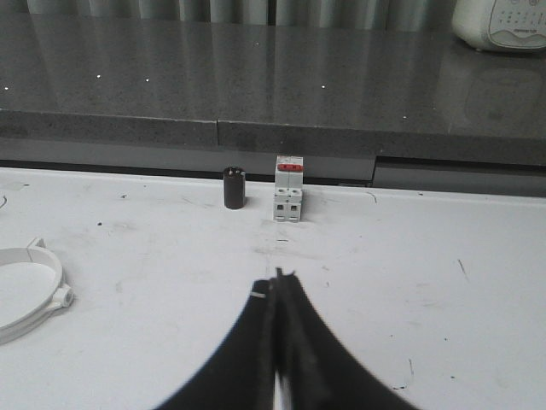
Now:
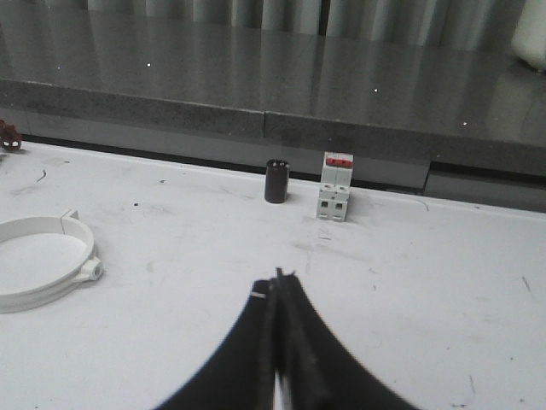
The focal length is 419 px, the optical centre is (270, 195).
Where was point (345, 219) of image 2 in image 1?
[301, 218]
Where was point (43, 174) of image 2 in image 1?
[4, 201]
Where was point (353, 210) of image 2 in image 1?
[308, 208]
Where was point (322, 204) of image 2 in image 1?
[278, 207]
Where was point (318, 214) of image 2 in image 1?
[275, 217]
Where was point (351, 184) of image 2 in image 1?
[305, 183]
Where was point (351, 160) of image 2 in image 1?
[301, 163]
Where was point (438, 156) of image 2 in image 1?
[382, 151]
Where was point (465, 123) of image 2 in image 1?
[405, 116]
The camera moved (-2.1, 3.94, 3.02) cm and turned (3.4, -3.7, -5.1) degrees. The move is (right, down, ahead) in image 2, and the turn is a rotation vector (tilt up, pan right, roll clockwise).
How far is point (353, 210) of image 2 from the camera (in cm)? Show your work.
Match in image 1: (308, 208)
Lens distortion: small
Corrected for the turn = (308, 208) rotated by (-3.4, 3.7, 5.1) degrees = (333, 238)
Shift in y = 238 - 210 = 28 px
Pixels from centre = 238 - 195 = 43 px
Depth = (focal length * move down - pixels from centre * move ahead) / shift = (419 * 3.94 - 43 * 3.02) / 28 = (1650.86 - 129.86) / 28 = 1521 / 28 = 54.3 cm
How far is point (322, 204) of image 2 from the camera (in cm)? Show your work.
Match in image 1: (278, 207)
Lens distortion: small
Corrected for the turn = (278, 207) rotated by (-3.4, 3.7, 5.1) degrees = (303, 234)
Shift in y = 234 - 204 = 30 px
Pixels from centre = 234 - 195 = 39 px
Depth = (focal length * move down - pixels from centre * move ahead) / shift = (419 * 3.94 - 39 * 3.02) / 30 = (1650.86 - 117.78) / 30 = 1533.08 / 30 = 51.1 cm
